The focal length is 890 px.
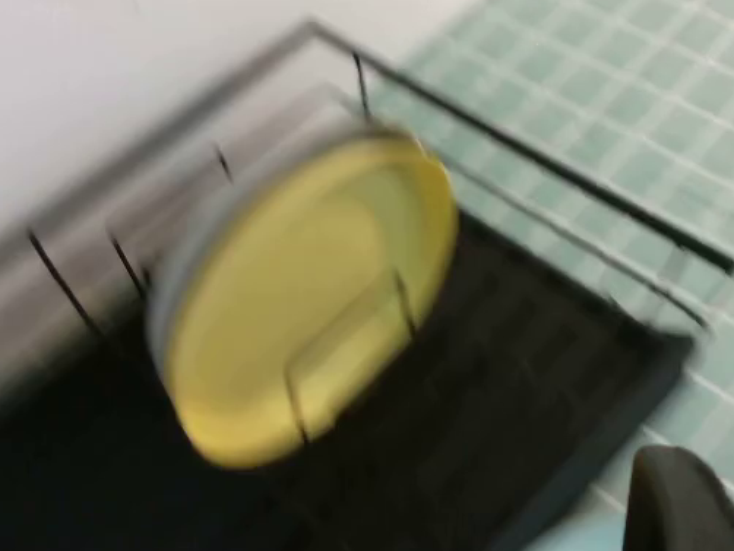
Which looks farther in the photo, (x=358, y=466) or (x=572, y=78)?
(x=572, y=78)

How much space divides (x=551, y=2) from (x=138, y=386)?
444mm

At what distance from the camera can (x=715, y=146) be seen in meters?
0.622

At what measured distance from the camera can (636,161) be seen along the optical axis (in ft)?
2.029

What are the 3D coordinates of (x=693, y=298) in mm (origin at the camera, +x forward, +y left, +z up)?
(558, -207, -15)

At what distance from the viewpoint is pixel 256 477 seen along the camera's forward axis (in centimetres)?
49.6

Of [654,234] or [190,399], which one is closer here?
[190,399]

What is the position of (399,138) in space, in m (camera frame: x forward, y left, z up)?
(0.425, -0.016, 0.066)

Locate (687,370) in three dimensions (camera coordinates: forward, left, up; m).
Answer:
(0.531, -0.194, -0.057)

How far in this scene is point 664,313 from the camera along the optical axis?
21.76 inches

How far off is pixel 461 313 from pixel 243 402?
0.156 metres

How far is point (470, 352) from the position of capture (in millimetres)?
534

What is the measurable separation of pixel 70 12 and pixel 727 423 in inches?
16.71

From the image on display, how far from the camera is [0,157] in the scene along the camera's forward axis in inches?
18.97

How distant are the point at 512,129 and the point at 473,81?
0.056m

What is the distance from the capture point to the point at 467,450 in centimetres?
49.9

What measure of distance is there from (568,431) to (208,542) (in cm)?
20.7

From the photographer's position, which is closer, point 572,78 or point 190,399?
point 190,399

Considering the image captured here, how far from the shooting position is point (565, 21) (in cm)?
70.4

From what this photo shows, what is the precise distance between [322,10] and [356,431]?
0.285m

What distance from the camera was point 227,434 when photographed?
0.456 m
